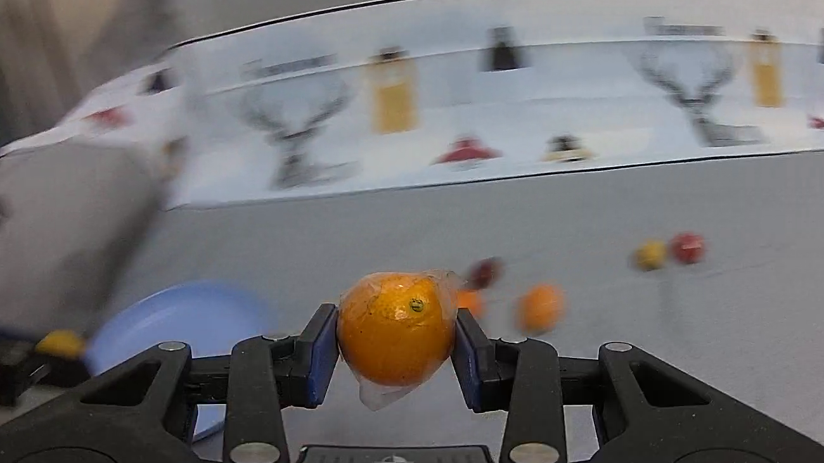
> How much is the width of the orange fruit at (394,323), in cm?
3.1 centimeters or so.
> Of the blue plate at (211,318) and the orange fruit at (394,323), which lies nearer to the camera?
The orange fruit, I think.
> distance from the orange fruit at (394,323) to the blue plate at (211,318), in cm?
Just about 36.3 centimeters.
